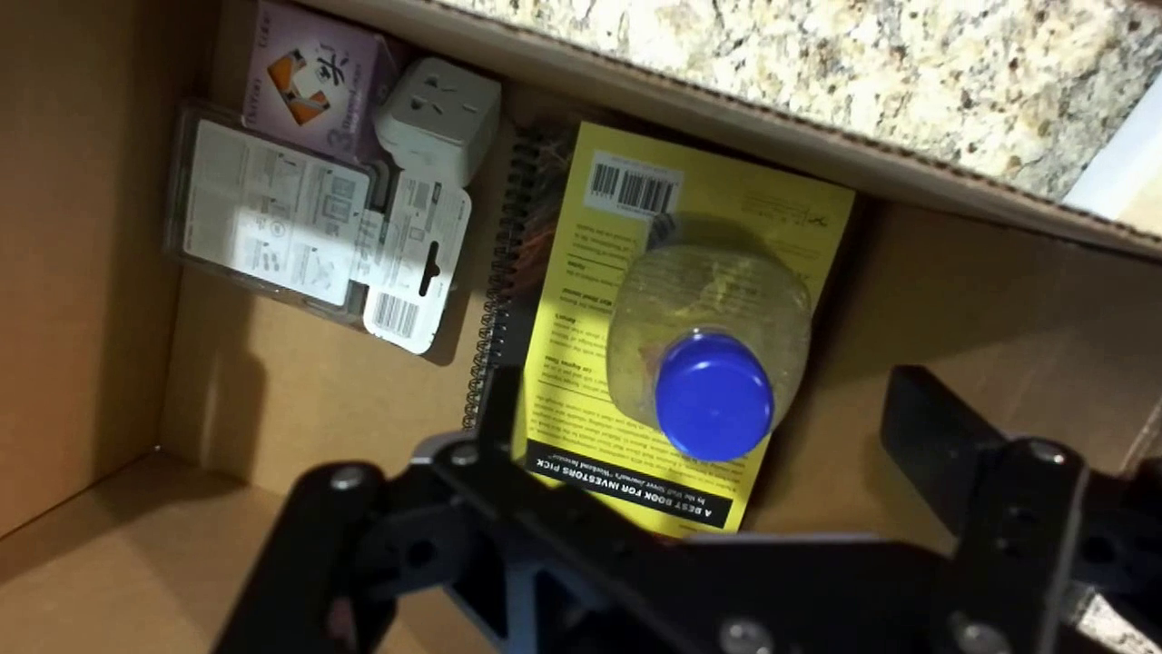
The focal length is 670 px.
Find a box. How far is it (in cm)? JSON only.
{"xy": [183, 389], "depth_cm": 43.8}
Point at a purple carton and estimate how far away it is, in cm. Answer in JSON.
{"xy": [324, 64], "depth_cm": 32.2}
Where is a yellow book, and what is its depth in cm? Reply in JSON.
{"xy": [639, 175], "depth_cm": 33.6}
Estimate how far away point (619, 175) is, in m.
0.34
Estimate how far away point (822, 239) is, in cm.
33.3
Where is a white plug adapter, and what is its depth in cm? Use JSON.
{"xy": [438, 116], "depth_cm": 33.3}
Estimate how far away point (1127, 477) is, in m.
0.13
